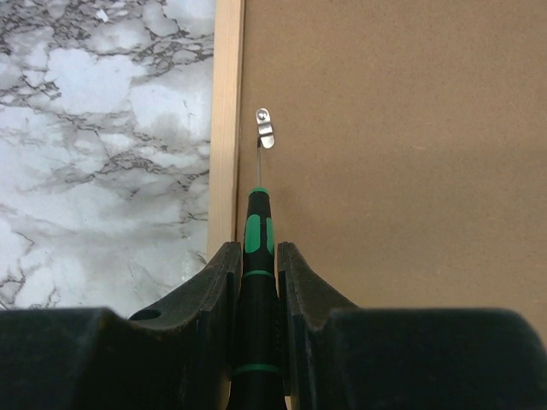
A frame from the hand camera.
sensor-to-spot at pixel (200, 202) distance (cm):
21.9
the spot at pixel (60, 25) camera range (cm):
21.2
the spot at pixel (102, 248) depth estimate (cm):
22.8
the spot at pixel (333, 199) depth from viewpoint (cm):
20.1
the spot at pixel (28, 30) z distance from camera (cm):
21.4
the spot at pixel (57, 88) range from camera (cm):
21.7
